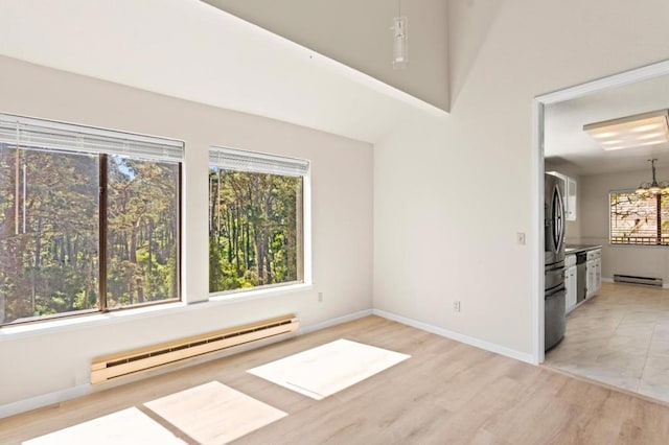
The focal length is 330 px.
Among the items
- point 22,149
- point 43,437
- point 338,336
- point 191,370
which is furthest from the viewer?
point 338,336

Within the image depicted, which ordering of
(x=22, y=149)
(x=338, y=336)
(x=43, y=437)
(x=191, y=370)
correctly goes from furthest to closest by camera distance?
(x=338, y=336), (x=191, y=370), (x=22, y=149), (x=43, y=437)

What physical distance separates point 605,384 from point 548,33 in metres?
2.94

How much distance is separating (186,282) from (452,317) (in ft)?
9.19

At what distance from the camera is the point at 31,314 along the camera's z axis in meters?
2.46

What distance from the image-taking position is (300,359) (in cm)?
316

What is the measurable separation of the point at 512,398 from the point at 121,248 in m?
3.35

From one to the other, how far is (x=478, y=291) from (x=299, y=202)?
2241mm

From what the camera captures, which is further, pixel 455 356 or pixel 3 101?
pixel 455 356

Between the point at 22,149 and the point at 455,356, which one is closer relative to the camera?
the point at 22,149

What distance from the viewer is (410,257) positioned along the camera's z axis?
13.7 ft

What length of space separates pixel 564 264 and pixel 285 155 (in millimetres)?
3593

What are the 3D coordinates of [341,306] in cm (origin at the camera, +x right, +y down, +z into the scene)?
(9, 109, 431)

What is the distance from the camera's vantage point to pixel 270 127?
11.9 ft

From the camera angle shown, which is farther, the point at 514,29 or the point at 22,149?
the point at 514,29

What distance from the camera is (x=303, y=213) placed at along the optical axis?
4070 millimetres

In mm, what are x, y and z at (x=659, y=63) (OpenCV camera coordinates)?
(2298, -1129, 2355)

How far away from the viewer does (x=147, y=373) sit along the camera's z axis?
2.81 metres

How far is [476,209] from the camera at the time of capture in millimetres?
3473

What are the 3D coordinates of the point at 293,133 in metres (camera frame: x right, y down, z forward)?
(-0.47, -1.03, 3.82)

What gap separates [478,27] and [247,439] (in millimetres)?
4127

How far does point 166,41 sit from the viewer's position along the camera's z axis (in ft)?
7.87

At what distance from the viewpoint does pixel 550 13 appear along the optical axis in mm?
2889
